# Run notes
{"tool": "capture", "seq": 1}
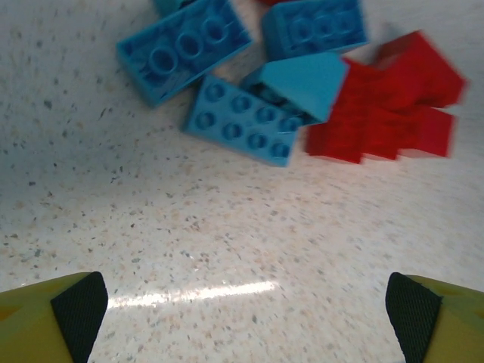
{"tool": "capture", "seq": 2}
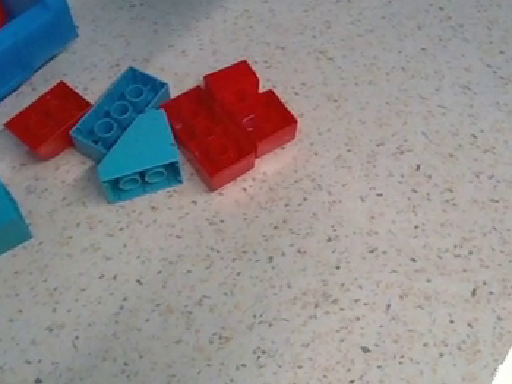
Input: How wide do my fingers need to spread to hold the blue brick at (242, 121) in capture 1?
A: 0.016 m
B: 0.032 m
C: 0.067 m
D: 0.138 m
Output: B
